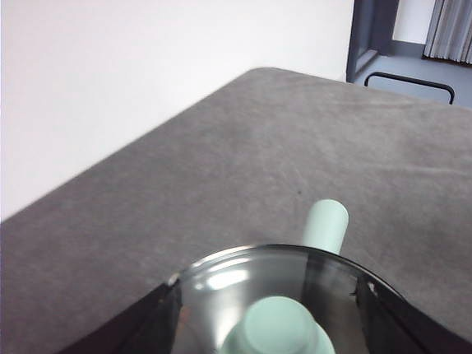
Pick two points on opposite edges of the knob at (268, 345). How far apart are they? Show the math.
True size ≈ 4.8 cm
Endpoints: (221, 345), (332, 345)
Apparent size = 332 - 221 = 111 px
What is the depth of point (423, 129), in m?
0.621
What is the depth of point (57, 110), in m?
0.475
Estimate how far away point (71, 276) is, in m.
0.391
